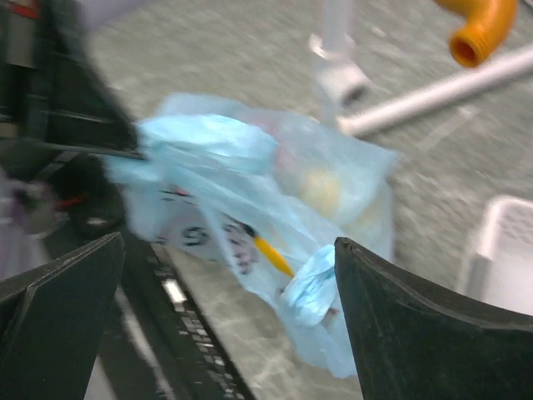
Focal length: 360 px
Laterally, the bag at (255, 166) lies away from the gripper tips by 1.5 centimetres right.
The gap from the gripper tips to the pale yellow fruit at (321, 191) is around 23.3 centimetres.
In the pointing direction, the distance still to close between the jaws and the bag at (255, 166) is 7.9 centimetres.
